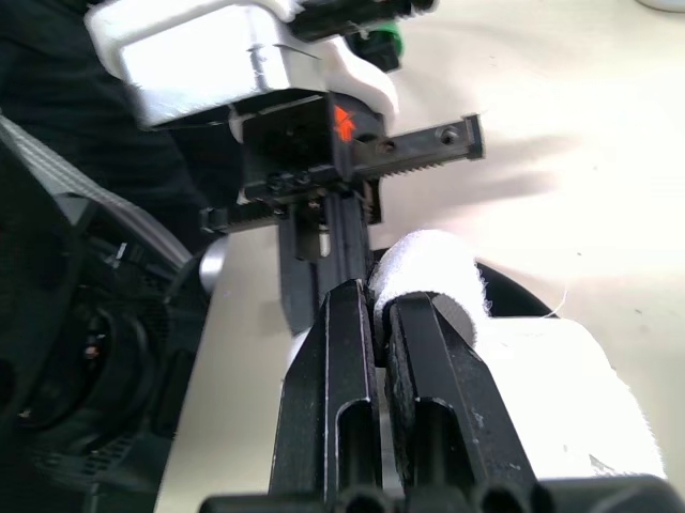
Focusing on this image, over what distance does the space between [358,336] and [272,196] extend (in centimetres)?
7.7

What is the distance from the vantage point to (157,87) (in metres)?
0.096

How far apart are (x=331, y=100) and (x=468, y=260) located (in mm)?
67

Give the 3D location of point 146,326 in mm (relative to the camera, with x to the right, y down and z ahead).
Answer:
(-137, 47, 285)

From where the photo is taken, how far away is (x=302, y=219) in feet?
0.484

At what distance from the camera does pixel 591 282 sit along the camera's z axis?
17.5 cm

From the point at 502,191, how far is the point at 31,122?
60.3 cm

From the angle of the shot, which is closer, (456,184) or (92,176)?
(456,184)

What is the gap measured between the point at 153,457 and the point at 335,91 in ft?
0.832

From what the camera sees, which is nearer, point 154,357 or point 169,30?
point 169,30

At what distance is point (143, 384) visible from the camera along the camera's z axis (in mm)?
269

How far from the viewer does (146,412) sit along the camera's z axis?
0.267 m

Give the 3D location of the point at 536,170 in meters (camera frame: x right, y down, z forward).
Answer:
(0.096, -0.044, 0.209)

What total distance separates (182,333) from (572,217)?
0.261 m

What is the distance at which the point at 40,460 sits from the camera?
24.5cm

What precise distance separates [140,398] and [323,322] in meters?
0.240

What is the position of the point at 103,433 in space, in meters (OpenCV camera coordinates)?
(-0.150, 0.109, 0.255)

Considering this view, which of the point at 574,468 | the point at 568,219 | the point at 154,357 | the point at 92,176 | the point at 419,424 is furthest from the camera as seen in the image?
the point at 92,176

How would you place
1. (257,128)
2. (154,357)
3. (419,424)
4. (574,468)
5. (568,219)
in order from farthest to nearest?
1. (154,357)
2. (568,219)
3. (257,128)
4. (574,468)
5. (419,424)

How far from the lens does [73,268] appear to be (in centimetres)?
22.8

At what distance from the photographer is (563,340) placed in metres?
0.105

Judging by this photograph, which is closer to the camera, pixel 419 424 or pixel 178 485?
pixel 419 424

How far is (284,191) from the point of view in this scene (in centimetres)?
13.5
